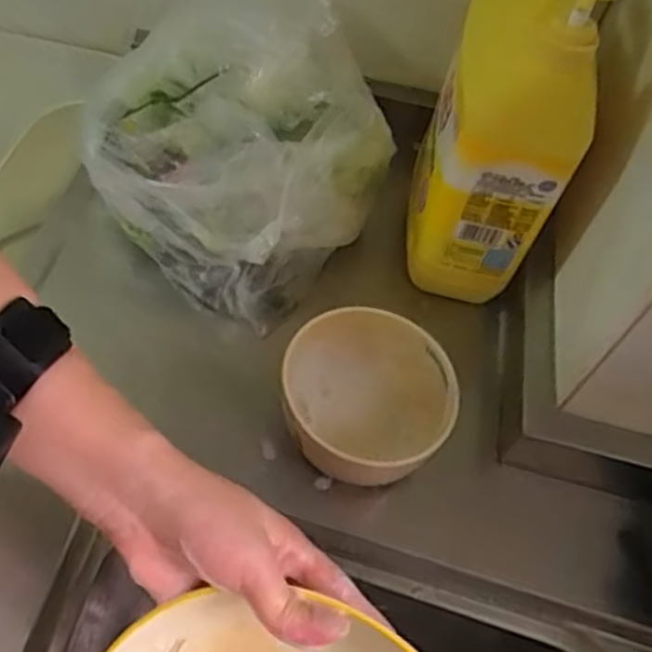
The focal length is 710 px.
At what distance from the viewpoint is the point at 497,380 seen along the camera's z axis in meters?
0.603

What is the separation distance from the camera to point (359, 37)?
26.11 inches

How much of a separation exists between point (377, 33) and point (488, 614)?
48.0cm

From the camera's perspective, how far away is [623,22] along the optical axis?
1.768 ft

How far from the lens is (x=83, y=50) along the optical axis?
0.701m

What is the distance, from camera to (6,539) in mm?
623

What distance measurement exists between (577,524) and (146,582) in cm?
35.3

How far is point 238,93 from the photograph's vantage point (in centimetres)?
55.0

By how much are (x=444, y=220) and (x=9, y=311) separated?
0.311m

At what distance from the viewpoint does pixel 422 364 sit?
52.0 centimetres

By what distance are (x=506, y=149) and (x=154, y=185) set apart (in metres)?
0.241

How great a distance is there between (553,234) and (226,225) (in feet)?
0.750

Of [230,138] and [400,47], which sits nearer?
[230,138]

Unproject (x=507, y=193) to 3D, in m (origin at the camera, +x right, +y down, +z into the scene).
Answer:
(0.117, -0.091, 0.482)

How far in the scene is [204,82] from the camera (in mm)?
551

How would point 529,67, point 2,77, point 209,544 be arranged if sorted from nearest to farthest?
1. point 209,544
2. point 529,67
3. point 2,77

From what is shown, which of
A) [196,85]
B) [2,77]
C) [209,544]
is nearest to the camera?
[209,544]

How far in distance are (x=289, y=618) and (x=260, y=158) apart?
0.978 feet

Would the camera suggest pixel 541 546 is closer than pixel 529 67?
No

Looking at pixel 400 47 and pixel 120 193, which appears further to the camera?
pixel 400 47

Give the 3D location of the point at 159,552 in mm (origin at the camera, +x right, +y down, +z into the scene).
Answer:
(-78, 101, 338)

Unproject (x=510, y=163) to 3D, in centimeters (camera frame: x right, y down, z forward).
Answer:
(11.5, -10.6, 46.2)

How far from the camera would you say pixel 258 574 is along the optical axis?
33.3 centimetres
